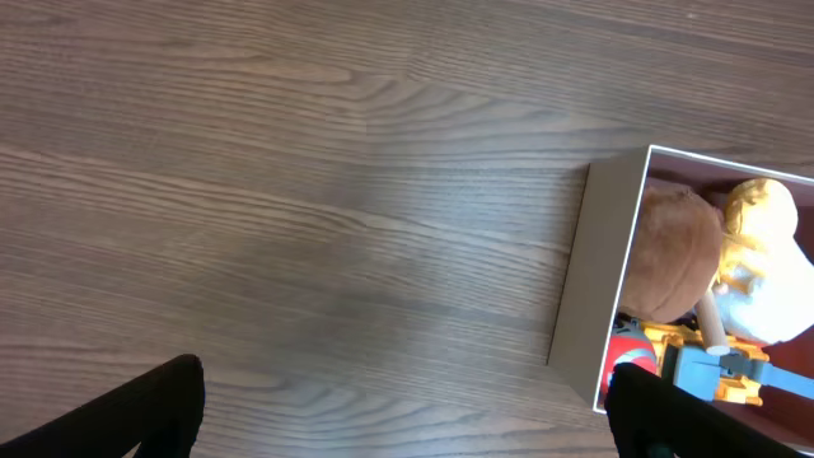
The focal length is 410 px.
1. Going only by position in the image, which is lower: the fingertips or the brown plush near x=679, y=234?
The fingertips are lower in the image.
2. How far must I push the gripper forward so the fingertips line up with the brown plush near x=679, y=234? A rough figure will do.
Looks like 20 cm.
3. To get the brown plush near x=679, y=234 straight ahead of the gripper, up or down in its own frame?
It's down.
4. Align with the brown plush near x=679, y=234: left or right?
right
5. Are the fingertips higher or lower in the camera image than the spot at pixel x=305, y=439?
In the camera image, the fingertips appear higher than the spot at pixel x=305, y=439.
